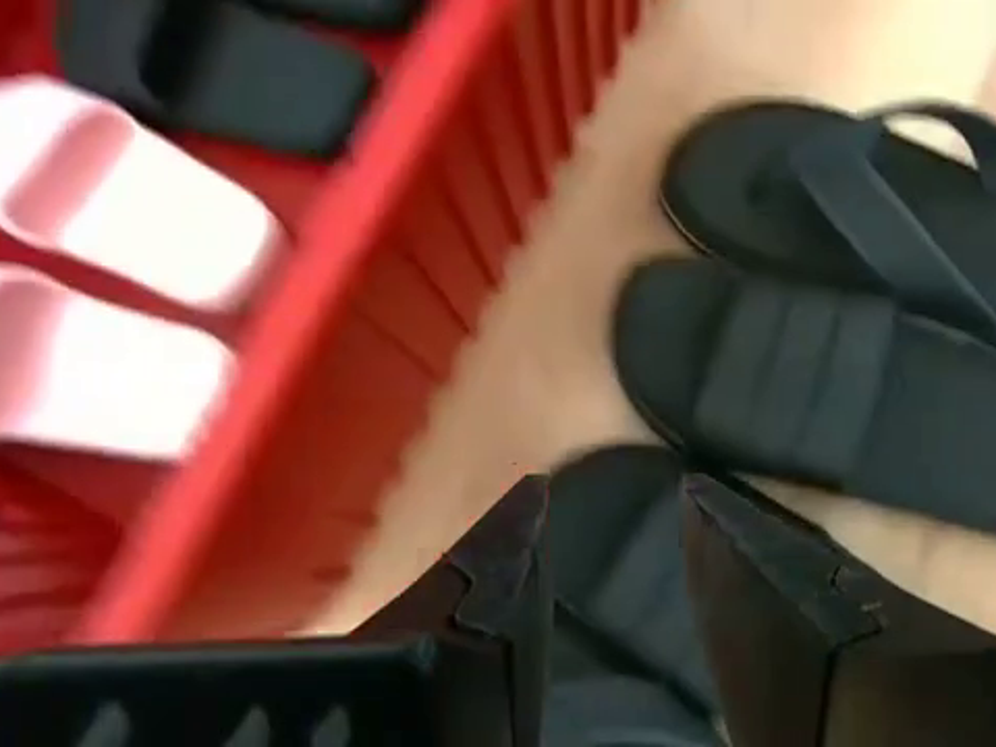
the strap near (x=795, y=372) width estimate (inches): 2.9
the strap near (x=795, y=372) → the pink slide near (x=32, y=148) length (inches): 17.2
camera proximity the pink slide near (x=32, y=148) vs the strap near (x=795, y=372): strap
